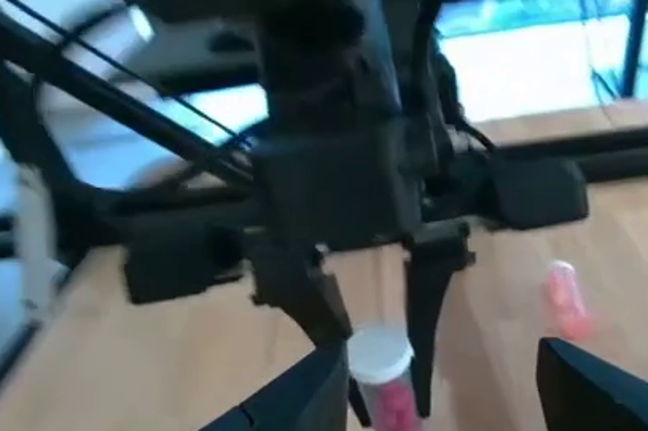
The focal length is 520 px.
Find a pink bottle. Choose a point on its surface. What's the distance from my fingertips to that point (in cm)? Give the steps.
Where the fingertips would meet: at (452, 358), depth ≈ 10.9 cm
Pink bottle: at (389, 387), depth ≈ 19.5 cm
Ahead = object depth − fingertip depth = 19.5 − 10.9 = 8.6 cm
Right of the fingertips ≈ -1.6 cm
Down from the fingertips ≈ 2.6 cm
Straight-line distance = √(ahead² + right² + down²) = √(8.6² + (-1.6)² + 2.6²) = 9.1 cm
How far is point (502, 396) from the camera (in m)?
0.354
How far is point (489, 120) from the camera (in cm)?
66.3
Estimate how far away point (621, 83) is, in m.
2.477
